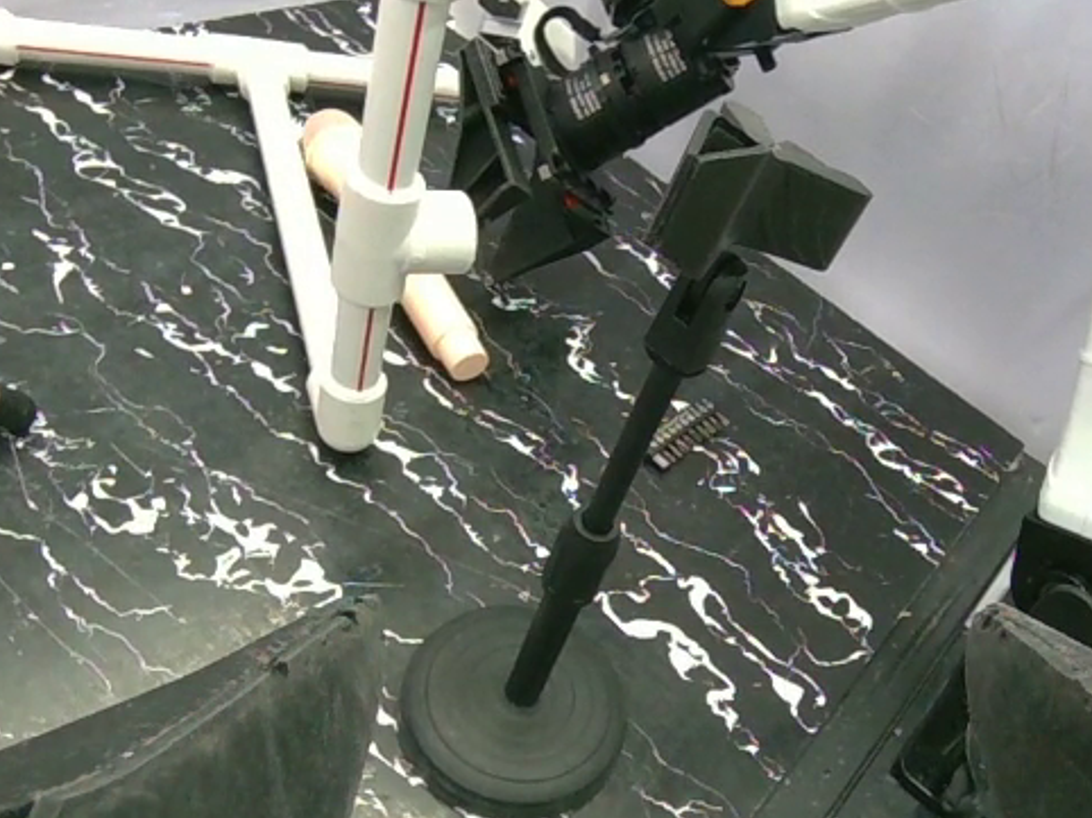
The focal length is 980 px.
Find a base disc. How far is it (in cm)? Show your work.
Location: (515, 764)
Edges: (402, 713), (624, 713)
Span in the image = 624 - 402 = 222 px
Physical span ≈ 10.4 cm
Distance from the camera = focal length × physical span / span in the image = 980 × 10.4 / 222 = 45.9 cm
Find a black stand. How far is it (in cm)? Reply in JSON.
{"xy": [515, 692], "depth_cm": 44.9}
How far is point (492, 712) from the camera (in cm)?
45.3
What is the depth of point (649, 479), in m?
0.609
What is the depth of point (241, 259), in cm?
60.9
